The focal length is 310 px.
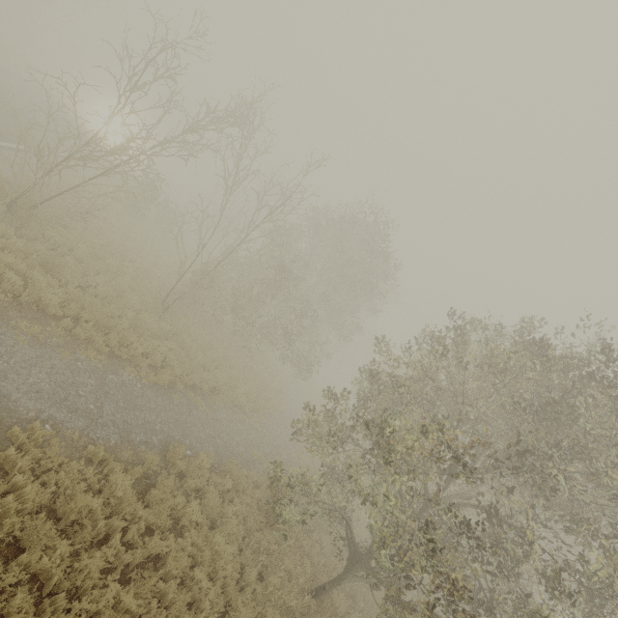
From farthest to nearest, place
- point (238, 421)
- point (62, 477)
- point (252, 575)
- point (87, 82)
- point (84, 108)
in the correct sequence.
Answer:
point (87, 82) → point (84, 108) → point (238, 421) → point (252, 575) → point (62, 477)

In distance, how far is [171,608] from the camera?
256 inches

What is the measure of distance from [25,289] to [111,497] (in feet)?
22.8

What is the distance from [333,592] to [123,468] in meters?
9.46

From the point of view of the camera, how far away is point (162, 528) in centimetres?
781

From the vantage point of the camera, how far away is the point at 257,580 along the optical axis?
893cm

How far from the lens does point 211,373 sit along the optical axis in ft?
51.6

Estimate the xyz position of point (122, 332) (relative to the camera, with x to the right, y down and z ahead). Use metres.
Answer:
(-6.91, 0.87, 11.42)

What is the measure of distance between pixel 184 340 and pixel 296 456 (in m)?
9.68

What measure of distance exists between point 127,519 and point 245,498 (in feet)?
14.9

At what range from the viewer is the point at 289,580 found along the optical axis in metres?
10.2

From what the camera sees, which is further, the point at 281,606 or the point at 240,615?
the point at 281,606

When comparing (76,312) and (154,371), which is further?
(154,371)

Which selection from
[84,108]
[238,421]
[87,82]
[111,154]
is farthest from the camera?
[87,82]

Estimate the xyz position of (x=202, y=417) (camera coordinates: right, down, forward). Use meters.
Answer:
(-4.44, 4.52, 12.84)

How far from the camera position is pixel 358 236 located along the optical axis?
21.7 metres

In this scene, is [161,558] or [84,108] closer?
[161,558]

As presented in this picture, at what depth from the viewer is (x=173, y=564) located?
6.98 meters

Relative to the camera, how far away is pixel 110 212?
18453 mm

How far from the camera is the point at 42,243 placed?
1124cm

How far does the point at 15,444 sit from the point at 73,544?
7.52 feet

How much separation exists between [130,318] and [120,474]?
740 cm
